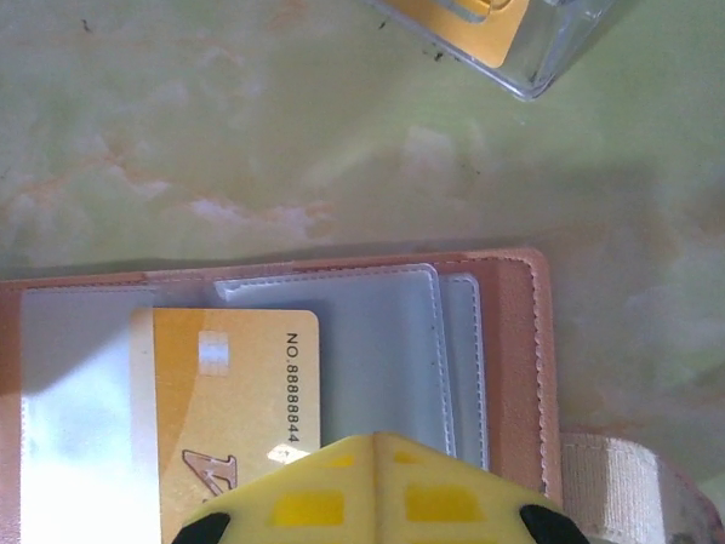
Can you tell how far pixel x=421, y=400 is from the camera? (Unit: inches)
4.3 in
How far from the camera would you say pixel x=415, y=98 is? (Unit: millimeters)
115 mm
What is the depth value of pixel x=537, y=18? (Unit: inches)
4.3 in
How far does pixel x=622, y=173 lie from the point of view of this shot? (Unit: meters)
0.103 m
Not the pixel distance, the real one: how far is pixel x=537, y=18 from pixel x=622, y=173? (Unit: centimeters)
4.1 cm
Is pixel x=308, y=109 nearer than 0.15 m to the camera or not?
yes
